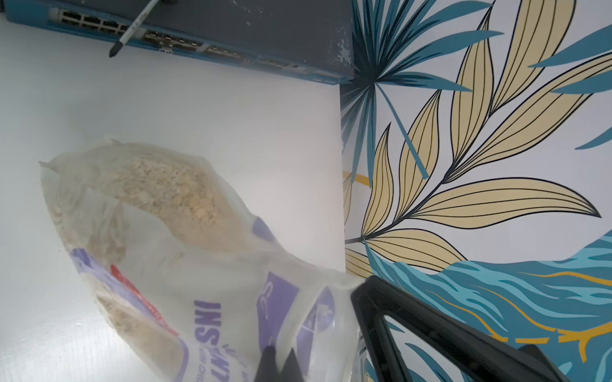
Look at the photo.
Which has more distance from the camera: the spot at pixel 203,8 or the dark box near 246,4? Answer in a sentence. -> Comparing how far the dark box near 246,4 and the spot at pixel 203,8 are from the camera, the farther is the dark box near 246,4.
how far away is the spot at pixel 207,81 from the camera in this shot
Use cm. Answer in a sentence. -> The spot at pixel 207,81 is at a depth of 33.1 cm.
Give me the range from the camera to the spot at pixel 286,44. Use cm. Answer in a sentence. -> The range from the camera to the spot at pixel 286,44 is 37.5 cm.
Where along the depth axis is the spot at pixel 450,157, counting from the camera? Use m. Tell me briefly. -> The depth of the spot at pixel 450,157 is 0.472 m.
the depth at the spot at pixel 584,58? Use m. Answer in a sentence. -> The z-distance from the camera to the spot at pixel 584,58 is 0.371 m.
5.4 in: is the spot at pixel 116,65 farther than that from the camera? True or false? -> True
